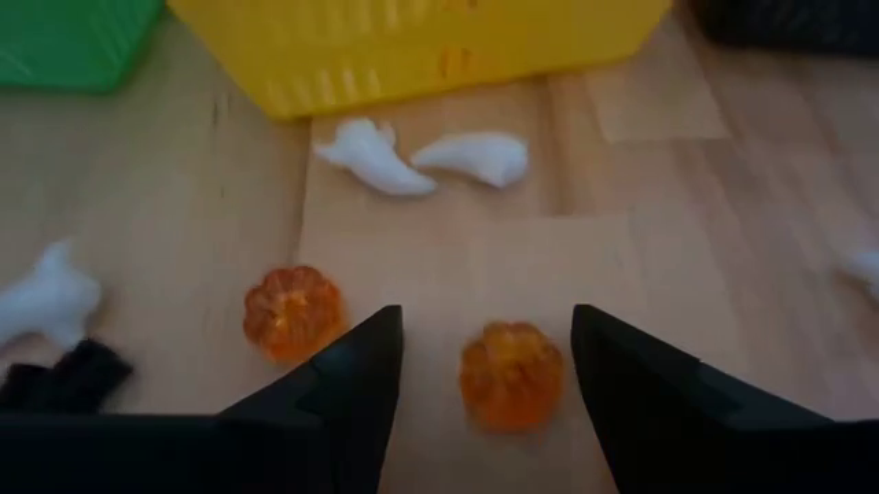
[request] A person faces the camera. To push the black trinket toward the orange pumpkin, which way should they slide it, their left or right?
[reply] left
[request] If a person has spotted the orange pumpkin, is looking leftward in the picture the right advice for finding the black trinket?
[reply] yes
